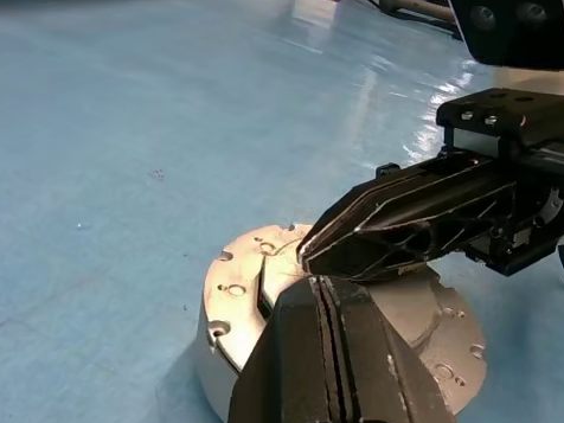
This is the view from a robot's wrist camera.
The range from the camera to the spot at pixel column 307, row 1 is 0.833 m.
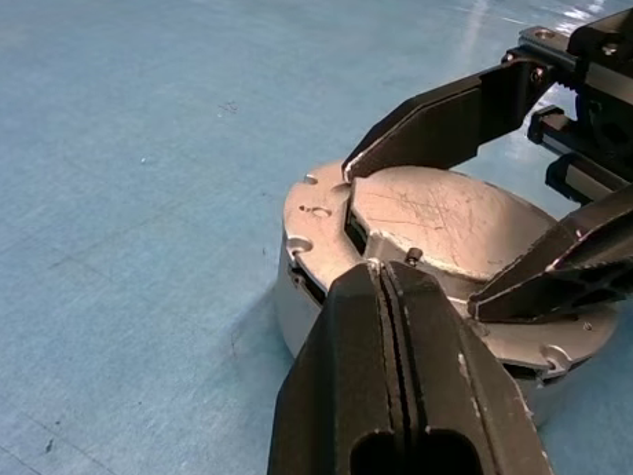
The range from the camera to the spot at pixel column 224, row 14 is 0.352 m.
